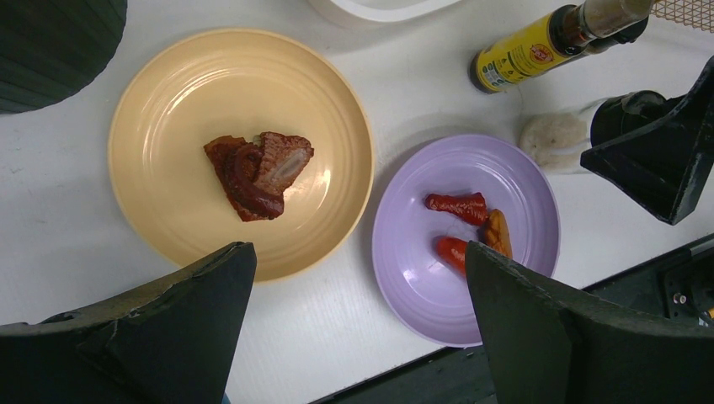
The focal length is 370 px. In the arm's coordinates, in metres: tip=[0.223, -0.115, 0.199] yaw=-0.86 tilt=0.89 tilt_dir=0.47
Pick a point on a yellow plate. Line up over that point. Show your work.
Yellow plate: at (239, 82)
Going straight down, the gripper lands at: (304, 223)
Error right in the image ≈ -0.054 m
Error up in the image ≈ 0.117 m
Image right, in the arm's axes = (cos(yaw), sin(yaw)) = (cos(-0.86), sin(-0.86)) = (0.652, -0.758)
Image up, in the arm's axes = (-sin(yaw), cos(yaw)) = (0.758, 0.652)
Move = error right · image right + error up · image up = -0.054 · (0.652, -0.758) + 0.117 · (0.758, 0.652) = (0.053, 0.117) m
Target = tip + move = (0.223, -0.115) + (0.053, 0.117) = (0.276, 0.002) m
Distance to move = √(0.053² + 0.117²) = 0.128 m
Already lined up (within 0.02 m)? 0.128 ≥ 0.02, so no
